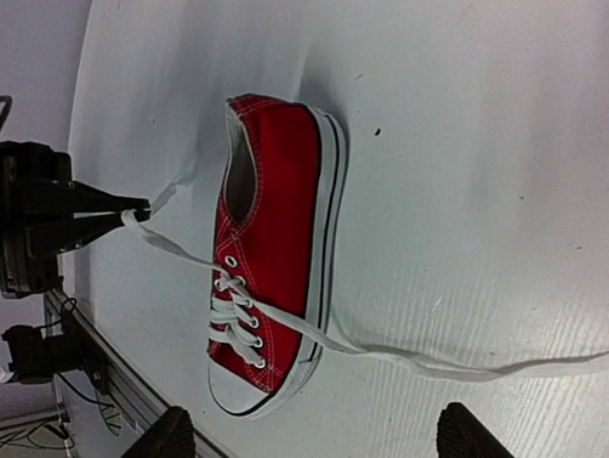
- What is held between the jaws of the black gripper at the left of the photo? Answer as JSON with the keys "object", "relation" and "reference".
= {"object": "white shoelace", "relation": "between", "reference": "jaws of the black gripper"}
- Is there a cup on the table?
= No, there isn't one.
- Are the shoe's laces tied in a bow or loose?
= The laces are untied, with their long ends loose.
- Does the gap between the lens and the shoe at (x=271, y=243) exceed 0.2 meters?
= yes
